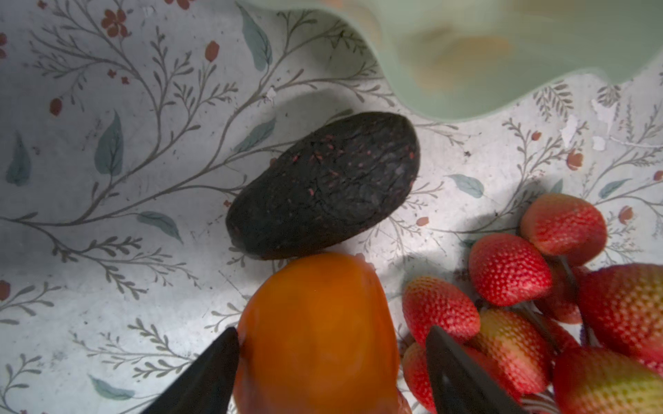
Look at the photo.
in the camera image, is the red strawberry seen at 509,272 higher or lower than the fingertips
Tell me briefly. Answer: In the camera image, the red strawberry seen at 509,272 appears higher than the fingertips.
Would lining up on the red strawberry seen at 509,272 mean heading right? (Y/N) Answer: Y.
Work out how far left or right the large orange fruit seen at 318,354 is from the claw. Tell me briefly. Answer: Roughly 4mm left.
